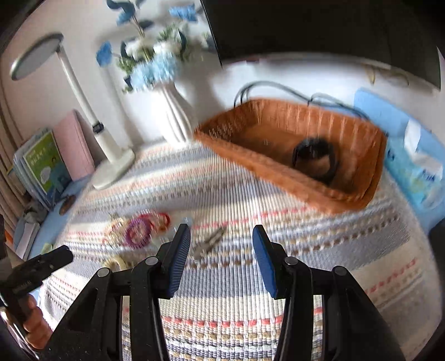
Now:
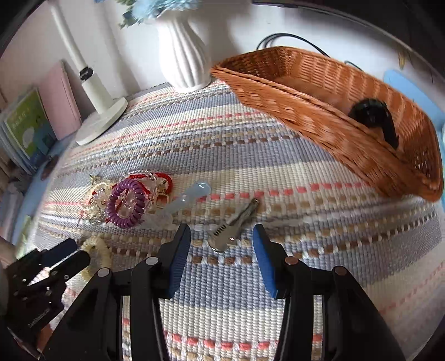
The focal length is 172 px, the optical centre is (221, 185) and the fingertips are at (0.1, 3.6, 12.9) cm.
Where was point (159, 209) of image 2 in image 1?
[161, 236]
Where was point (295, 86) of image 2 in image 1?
[261, 135]
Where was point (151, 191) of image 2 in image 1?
[155, 224]
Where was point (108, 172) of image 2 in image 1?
[123, 211]
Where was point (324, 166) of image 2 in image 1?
[275, 198]
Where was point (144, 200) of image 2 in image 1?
[150, 230]
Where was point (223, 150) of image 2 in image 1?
[204, 194]
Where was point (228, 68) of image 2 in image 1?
[204, 131]
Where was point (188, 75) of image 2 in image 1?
[179, 132]
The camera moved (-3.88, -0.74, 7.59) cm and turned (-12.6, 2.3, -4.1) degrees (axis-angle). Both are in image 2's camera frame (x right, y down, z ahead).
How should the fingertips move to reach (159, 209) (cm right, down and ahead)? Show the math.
Match in image 1: (161, 236)
Lens distortion: too large to triangulate
Depth by eye ≈ 15.3 cm
Right of the camera ≈ -5.8 cm
Down from the camera ≈ 2.3 cm
From the fingertips = (right, down, depth) − fingertips = (-5.8, 2.3, 15.3) − (0.1, 3.6, 12.9) = (-5.9, -1.3, 2.4) cm
Would closing now pinch that exact spot? no
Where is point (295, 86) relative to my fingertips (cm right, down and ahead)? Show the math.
Match in image 1: (261, 135)
Lens distortion: too large to triangulate
Depth by eye ≈ 21.9 cm
Right of the camera ≈ 11.6 cm
Down from the camera ≈ -15.5 cm
From the fingertips = (right, down, depth) − fingertips = (11.6, -15.5, 21.9) − (0.1, 3.6, 12.9) = (11.5, -19.1, 9.0) cm
Would closing now pinch that exact spot? no
